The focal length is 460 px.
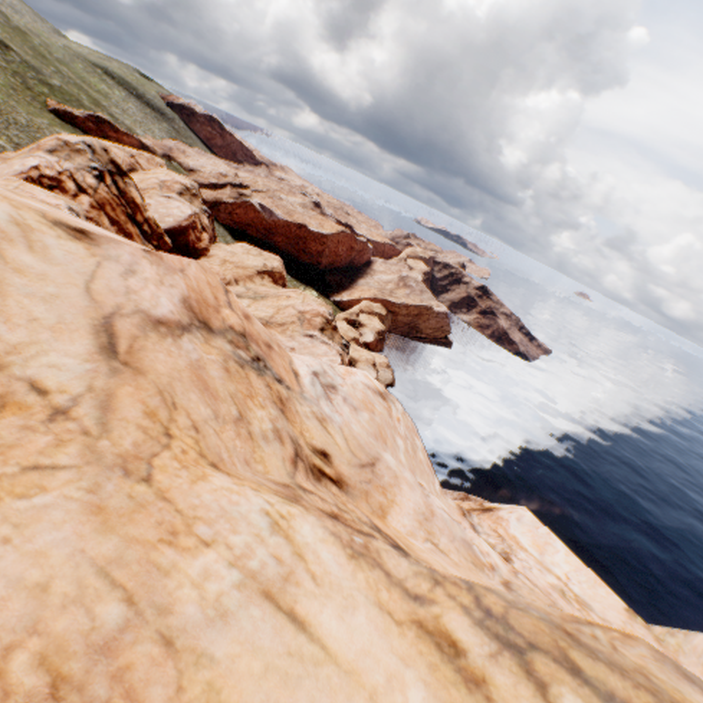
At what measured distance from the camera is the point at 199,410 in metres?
6.98

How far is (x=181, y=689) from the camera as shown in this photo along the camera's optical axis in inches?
145

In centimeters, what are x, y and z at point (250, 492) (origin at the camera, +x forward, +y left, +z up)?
(622, 138, -190)

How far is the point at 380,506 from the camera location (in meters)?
9.62

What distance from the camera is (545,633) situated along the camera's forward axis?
6.16 meters

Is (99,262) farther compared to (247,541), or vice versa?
(99,262)

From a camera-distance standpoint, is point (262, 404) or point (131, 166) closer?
point (262, 404)

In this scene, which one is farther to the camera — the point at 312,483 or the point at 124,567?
the point at 312,483

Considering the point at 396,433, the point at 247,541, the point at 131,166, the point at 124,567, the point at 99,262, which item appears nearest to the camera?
the point at 124,567

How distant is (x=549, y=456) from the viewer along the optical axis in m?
69.6

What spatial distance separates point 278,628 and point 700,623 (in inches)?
2521

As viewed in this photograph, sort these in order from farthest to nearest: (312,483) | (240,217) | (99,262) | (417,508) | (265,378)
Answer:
(240,217) > (417,508) > (265,378) > (312,483) > (99,262)

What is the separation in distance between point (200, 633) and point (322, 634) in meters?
1.36

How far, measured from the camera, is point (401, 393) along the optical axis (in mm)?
65580

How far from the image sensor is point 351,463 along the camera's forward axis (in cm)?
1033

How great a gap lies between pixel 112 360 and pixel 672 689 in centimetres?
837

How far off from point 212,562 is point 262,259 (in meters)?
61.2

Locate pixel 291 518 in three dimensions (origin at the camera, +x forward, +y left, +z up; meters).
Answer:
(6.21, 0.83, -2.24)

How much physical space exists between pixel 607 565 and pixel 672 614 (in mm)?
6897

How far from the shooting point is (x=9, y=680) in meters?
3.12

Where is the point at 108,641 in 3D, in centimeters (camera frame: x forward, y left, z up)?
(367, 197, -234)

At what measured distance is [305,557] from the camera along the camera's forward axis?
225 inches

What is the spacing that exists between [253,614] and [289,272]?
74.9m
